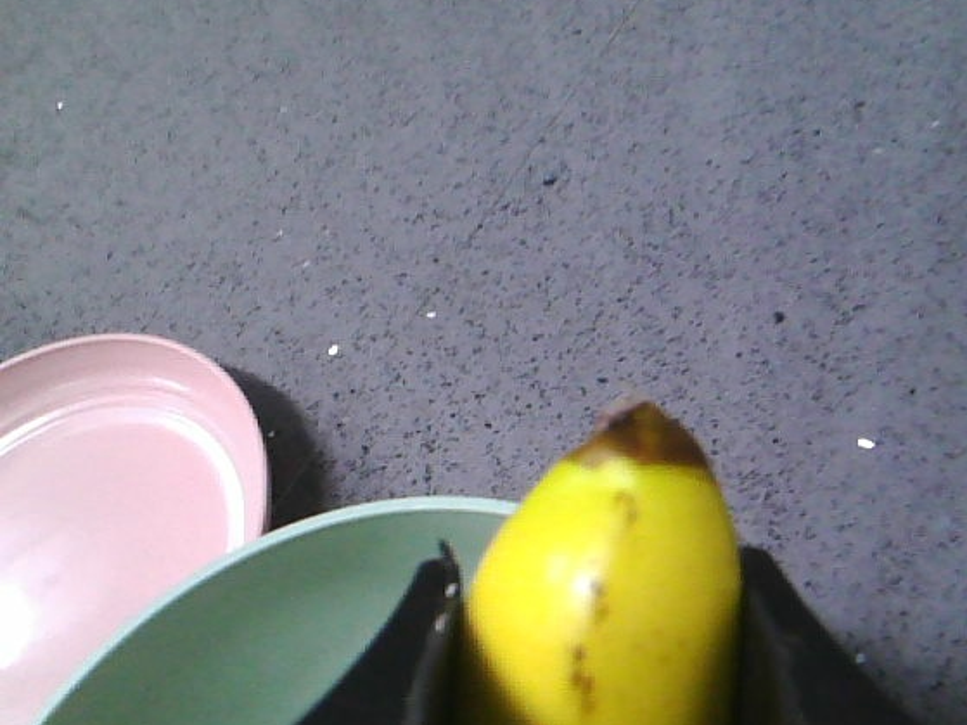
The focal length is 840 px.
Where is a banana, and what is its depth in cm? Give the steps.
Location: (597, 653)
Opposite edges: (464, 605), (737, 619)
Size in pixels = sqrt((737 - 464)**2 + (619 - 605)**2) = 273 px
True size ~ 3.1 cm
Distance from the camera = focal length * true size / size in pixels = 840 * 3.1 / 273 = 9.5 cm
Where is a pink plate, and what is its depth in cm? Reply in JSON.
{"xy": [135, 476], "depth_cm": 33.6}
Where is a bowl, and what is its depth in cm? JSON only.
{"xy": [229, 661], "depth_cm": 21.3}
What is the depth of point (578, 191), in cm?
37.8
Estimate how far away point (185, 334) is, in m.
0.38
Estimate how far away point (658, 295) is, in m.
0.34
